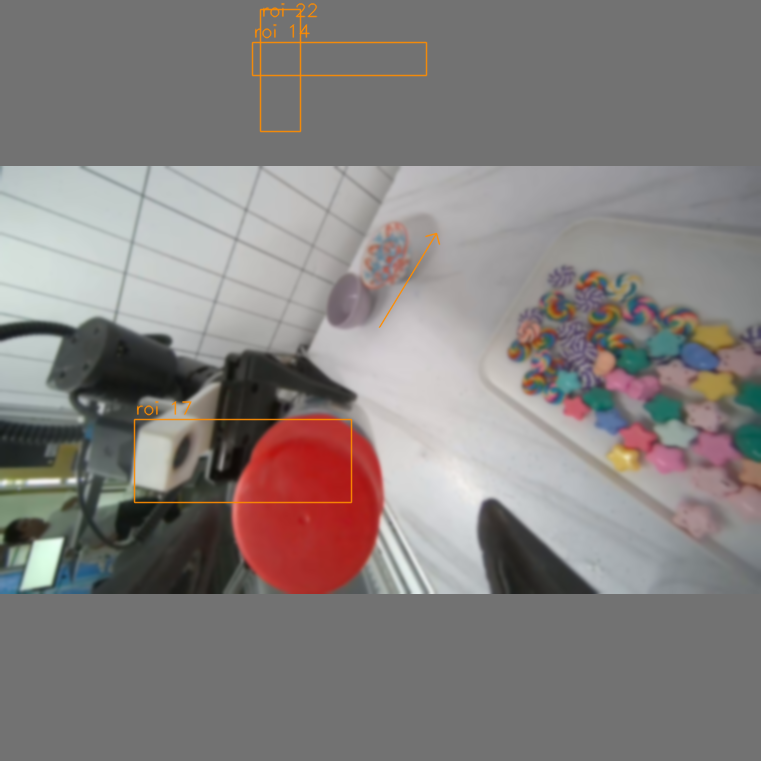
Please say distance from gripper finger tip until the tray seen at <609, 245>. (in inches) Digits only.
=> 15.6
